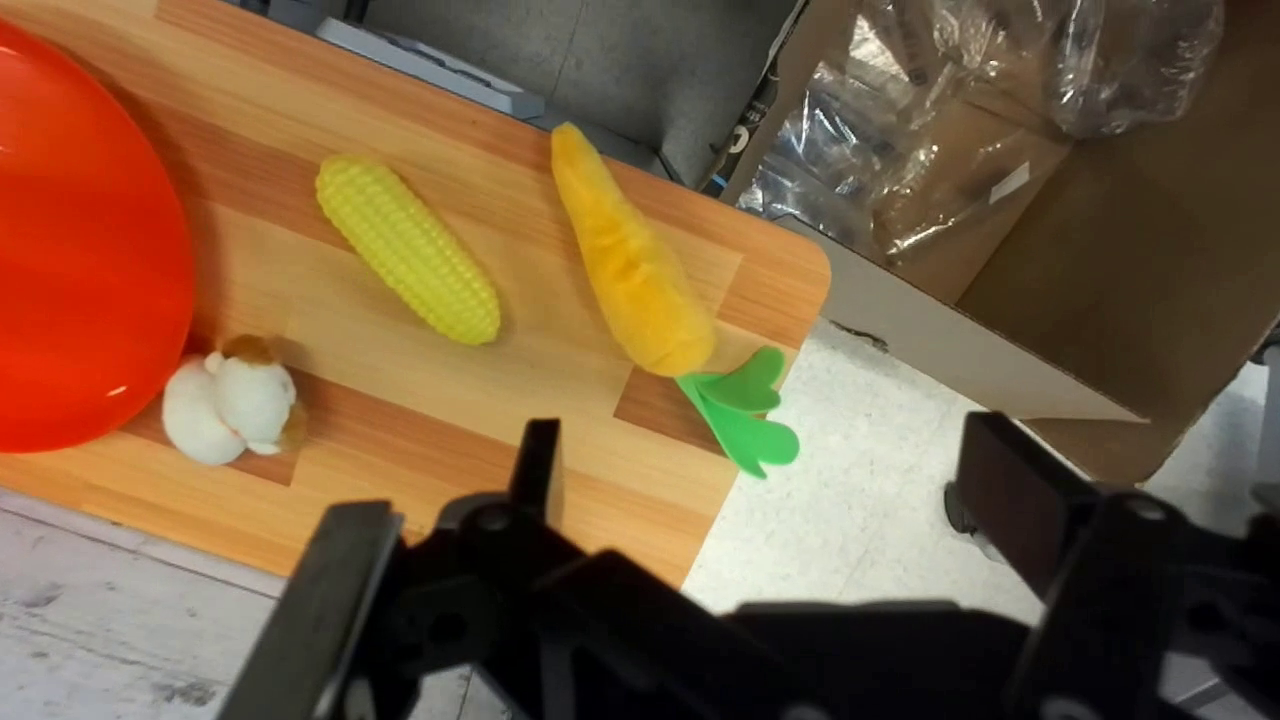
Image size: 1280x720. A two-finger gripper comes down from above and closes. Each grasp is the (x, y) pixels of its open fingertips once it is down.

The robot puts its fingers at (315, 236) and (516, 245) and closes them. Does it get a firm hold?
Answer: Yes

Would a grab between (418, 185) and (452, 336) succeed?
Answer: No

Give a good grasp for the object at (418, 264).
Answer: [[376, 287], [470, 206]]

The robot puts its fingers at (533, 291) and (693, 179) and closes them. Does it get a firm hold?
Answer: Yes

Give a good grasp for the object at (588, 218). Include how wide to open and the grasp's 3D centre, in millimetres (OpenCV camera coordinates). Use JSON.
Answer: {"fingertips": [[564, 286], [681, 212]], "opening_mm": 57, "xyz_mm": [-7, -45, 302]}

